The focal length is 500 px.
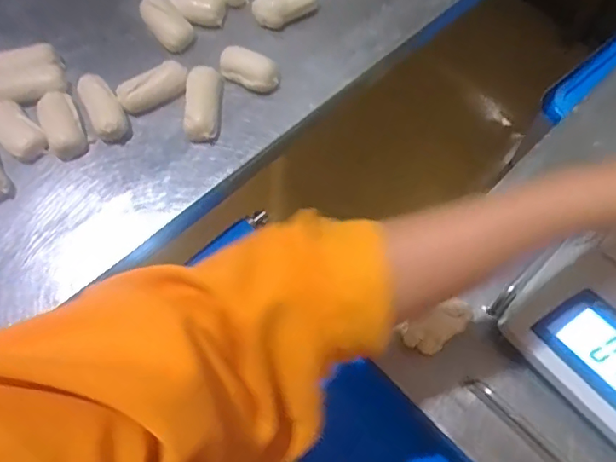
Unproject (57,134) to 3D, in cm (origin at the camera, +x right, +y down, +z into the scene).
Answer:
(-30.7, -11.8, 60.4)

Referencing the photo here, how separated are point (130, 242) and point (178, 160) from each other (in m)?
0.119

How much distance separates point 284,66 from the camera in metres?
0.693

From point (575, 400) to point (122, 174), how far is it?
0.548 metres

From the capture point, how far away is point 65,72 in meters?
0.672

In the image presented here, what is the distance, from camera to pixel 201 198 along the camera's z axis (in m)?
0.634

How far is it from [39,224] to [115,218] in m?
0.095

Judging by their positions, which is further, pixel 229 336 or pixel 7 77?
pixel 7 77

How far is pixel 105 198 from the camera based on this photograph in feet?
2.053

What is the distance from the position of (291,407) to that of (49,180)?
503mm

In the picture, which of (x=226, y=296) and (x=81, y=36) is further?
(x=81, y=36)

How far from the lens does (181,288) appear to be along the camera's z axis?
290 mm

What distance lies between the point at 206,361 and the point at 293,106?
0.498m

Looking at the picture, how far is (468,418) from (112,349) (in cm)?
33.2

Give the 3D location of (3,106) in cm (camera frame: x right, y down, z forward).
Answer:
(-39.3, -16.0, 63.4)

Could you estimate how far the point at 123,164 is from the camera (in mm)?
635

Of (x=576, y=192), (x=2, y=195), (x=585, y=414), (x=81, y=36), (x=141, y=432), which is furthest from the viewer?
(x=81, y=36)

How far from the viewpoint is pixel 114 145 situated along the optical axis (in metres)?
0.637

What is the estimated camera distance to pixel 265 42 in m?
0.686

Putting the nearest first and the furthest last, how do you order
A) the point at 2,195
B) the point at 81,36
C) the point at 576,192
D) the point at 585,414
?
the point at 576,192, the point at 585,414, the point at 2,195, the point at 81,36

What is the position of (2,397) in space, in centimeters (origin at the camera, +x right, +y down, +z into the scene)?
(-11.6, 6.3, 18.6)

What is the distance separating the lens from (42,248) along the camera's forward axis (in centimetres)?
62.1

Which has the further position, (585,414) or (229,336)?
(585,414)
